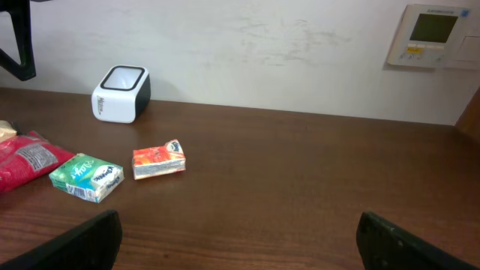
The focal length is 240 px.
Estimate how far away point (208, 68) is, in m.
0.592
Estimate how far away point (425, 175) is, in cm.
43.0
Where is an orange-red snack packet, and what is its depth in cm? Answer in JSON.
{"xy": [159, 160], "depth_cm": 35.6}
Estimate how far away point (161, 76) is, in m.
0.605
